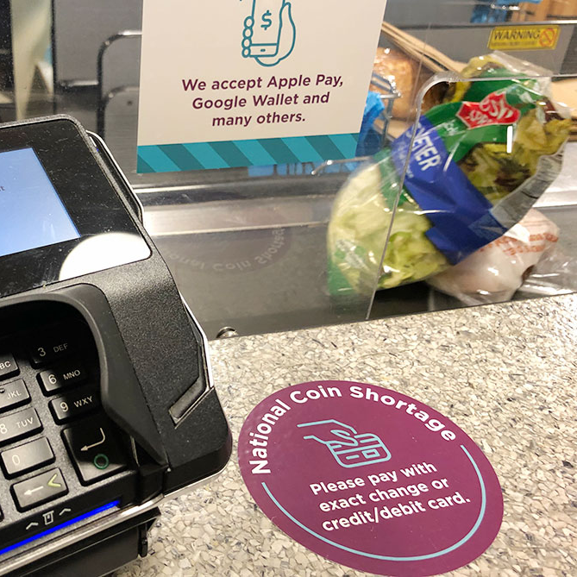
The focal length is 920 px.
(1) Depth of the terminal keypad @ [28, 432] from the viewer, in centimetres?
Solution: 30.4
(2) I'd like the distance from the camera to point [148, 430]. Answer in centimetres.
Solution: 30.6
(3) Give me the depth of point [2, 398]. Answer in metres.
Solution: 0.308
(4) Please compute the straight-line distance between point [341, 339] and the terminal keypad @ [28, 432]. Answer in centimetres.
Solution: 20.5
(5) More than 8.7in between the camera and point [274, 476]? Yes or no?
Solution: yes
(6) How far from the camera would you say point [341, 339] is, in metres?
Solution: 0.457
